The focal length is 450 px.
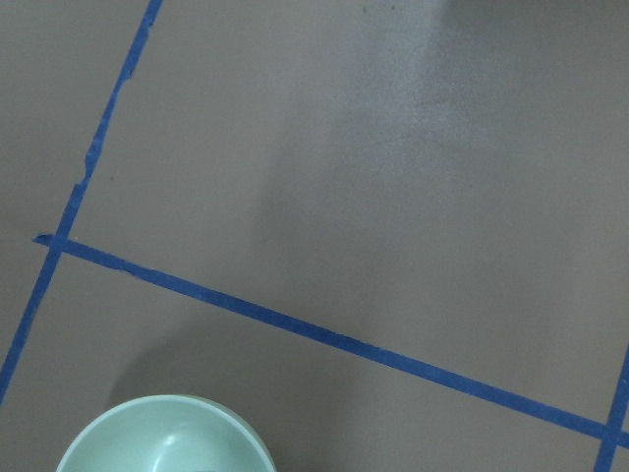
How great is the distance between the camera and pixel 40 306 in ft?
1.062

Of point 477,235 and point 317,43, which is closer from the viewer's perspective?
point 477,235

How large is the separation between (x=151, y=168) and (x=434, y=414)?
26.1 centimetres

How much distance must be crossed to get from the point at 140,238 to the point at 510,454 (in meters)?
0.291

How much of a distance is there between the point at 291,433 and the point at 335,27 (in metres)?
0.290

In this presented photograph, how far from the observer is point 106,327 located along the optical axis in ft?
1.048

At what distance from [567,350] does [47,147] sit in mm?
395

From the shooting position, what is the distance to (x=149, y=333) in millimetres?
317

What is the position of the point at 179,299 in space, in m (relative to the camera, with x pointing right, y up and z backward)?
(-0.096, -0.046, -0.319)

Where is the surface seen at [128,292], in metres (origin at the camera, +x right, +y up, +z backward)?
(-0.133, -0.041, -0.322)

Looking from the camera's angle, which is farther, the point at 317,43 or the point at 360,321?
the point at 317,43

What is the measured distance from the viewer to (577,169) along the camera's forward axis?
1.034ft

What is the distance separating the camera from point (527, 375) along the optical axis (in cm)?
30.1

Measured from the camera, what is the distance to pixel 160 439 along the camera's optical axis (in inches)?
11.76

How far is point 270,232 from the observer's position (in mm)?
321

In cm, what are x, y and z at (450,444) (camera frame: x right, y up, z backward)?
(8.9, -13.9, -29.9)

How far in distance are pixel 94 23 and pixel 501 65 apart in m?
0.306

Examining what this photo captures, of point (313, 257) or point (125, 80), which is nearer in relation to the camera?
point (313, 257)

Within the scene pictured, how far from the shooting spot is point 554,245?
0.310 meters

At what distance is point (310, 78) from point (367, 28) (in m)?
0.057

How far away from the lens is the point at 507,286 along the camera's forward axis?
30.9 cm
